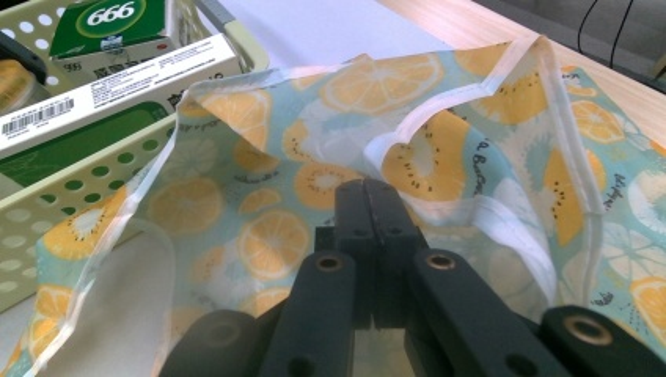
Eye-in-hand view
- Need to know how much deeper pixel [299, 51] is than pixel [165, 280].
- Around 11.6 centimeters
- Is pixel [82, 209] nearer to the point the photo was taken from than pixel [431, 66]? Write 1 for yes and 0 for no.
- 0
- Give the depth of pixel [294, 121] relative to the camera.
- Around 15.7 centimeters
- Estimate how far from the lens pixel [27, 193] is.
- Around 17.3 centimeters
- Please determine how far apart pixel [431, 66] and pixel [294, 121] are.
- Around 6.4 centimeters
